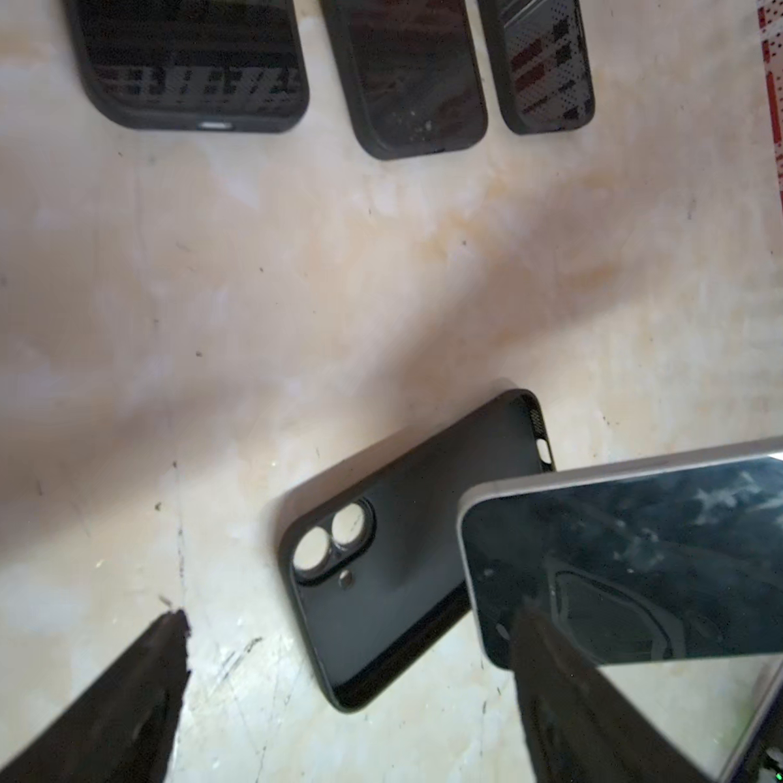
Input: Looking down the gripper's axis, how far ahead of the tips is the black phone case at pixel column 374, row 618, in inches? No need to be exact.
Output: 2 in
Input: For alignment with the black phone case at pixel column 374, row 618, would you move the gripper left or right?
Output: Right
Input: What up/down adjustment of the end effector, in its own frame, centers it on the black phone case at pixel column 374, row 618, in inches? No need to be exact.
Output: Down 3 in
